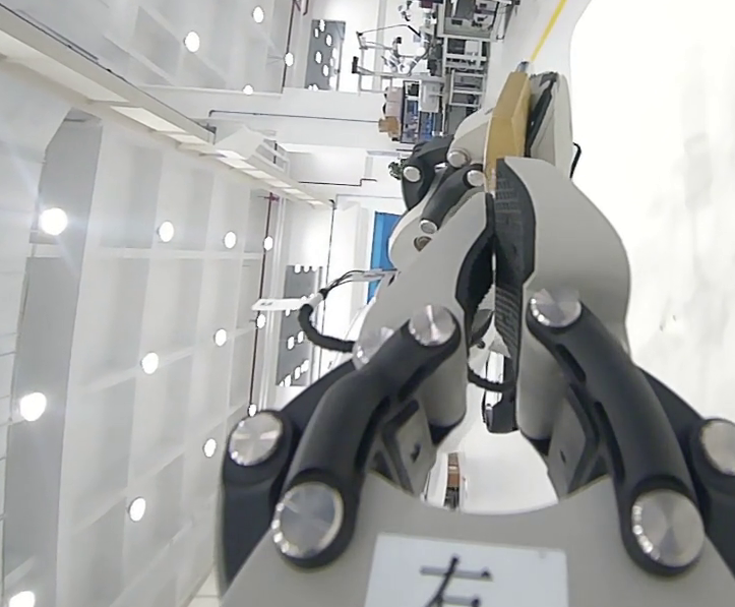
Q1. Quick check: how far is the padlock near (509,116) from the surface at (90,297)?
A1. My estimate is 5.26 metres.

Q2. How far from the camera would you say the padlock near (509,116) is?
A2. Maybe 0.16 metres.

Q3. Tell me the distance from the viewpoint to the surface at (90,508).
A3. Roughly 5.05 metres from the viewpoint.

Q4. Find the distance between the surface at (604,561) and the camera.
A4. Maybe 0.07 metres.

